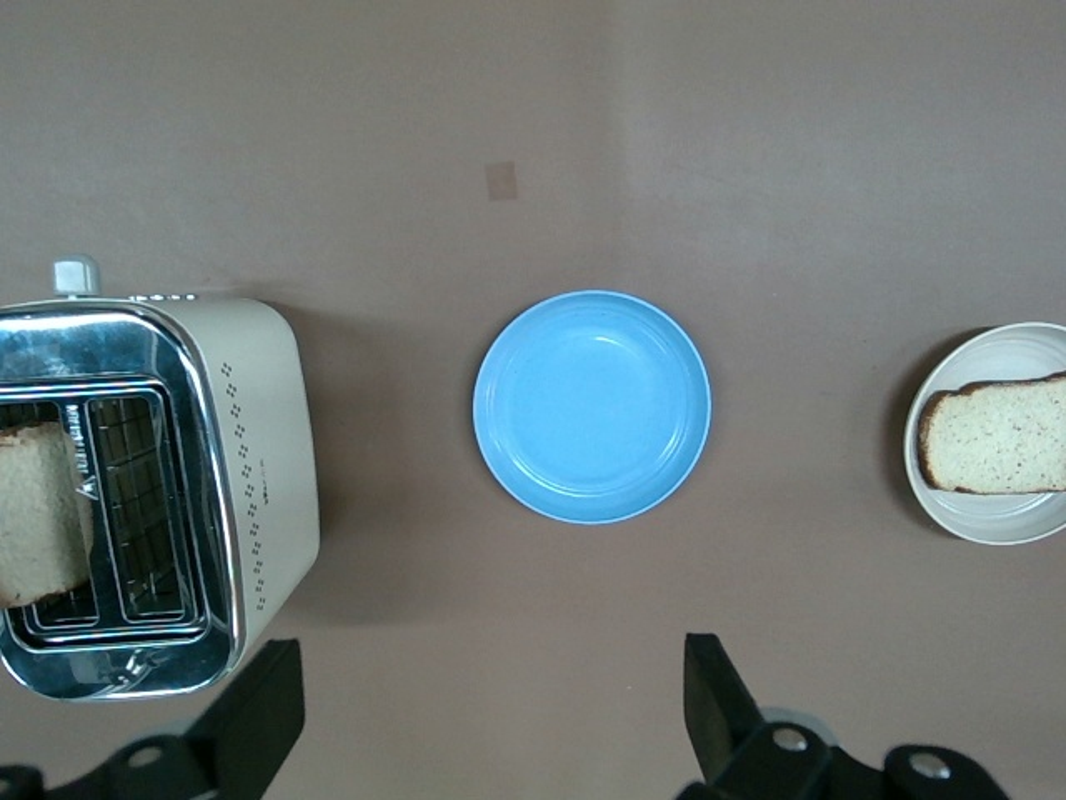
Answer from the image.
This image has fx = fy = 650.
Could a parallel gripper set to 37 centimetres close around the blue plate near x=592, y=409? yes
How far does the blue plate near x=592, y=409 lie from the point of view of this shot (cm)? The depth is 55.2 centimetres.
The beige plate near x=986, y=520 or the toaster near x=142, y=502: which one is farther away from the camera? The beige plate lies farther out.
